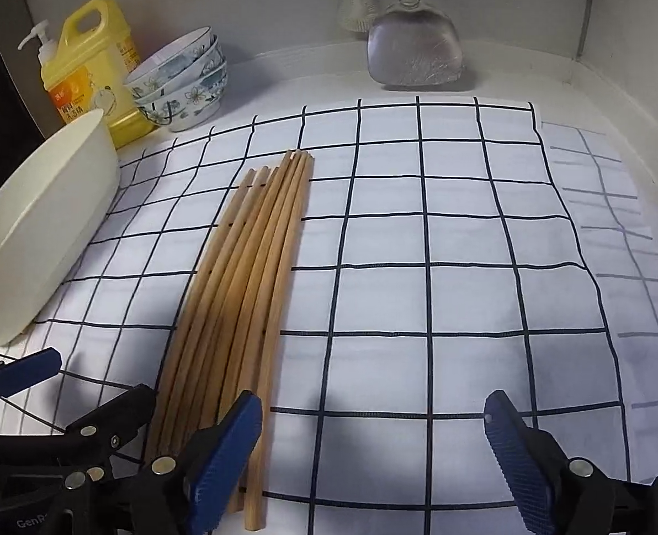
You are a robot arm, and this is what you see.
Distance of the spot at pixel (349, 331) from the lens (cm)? 15.9 centimetres
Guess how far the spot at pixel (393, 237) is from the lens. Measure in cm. 18.8 centimetres
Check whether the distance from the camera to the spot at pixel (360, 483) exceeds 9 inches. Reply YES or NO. NO
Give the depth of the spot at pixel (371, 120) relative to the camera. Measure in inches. 10.0 inches
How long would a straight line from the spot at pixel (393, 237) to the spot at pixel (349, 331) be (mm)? 61 millimetres
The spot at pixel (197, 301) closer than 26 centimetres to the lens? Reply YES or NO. YES
